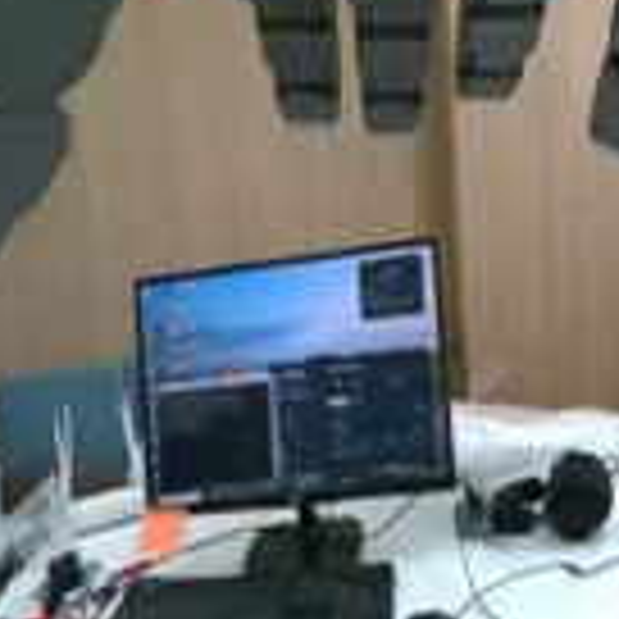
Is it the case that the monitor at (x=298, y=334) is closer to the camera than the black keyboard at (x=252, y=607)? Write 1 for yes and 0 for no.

0

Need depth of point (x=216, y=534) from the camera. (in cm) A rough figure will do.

It's roughly 123 cm from the lens.

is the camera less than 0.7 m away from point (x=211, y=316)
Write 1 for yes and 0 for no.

0

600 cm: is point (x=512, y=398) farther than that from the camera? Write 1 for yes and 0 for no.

0

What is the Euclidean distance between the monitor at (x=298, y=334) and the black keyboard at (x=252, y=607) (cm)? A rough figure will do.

I get 35 cm.

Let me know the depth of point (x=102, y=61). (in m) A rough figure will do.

I'd say 2.81 m.

